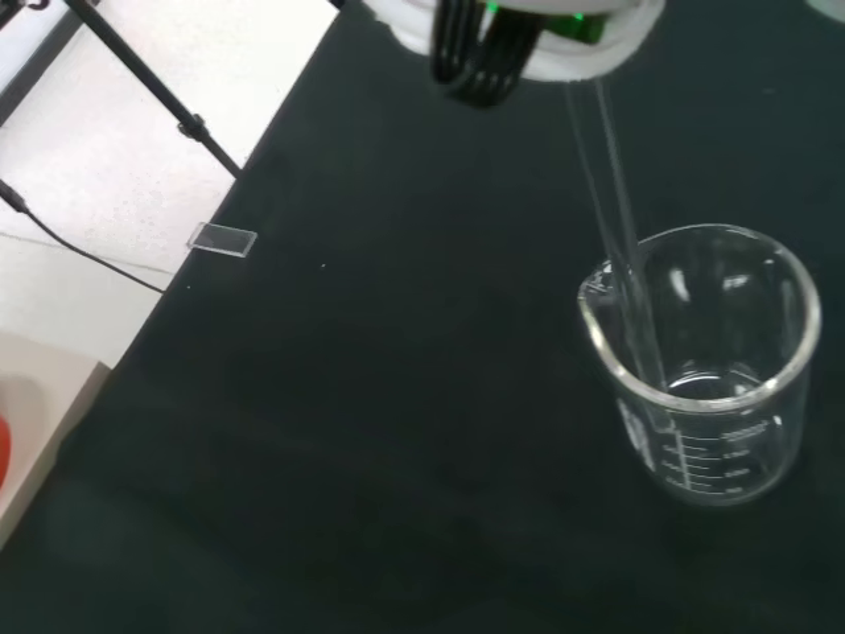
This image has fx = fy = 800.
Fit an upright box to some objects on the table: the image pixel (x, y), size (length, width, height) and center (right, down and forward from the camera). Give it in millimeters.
clear glass beaker: [737, 316], [68, 66, 99], [103, 23, 295] mm

